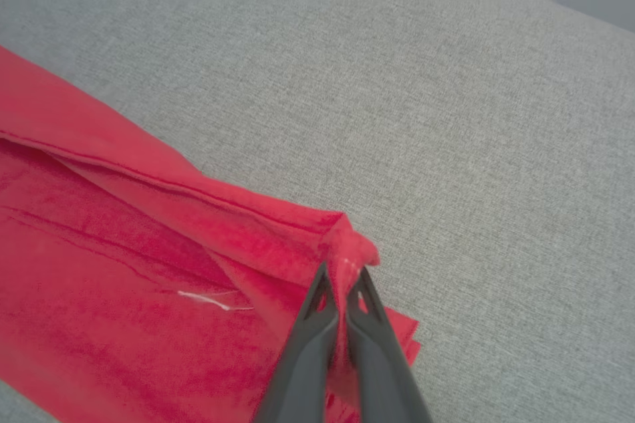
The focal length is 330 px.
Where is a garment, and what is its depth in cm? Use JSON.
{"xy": [70, 280], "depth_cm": 17.2}
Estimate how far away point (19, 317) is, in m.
0.168
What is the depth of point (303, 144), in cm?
19.1
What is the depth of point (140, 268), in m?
0.173
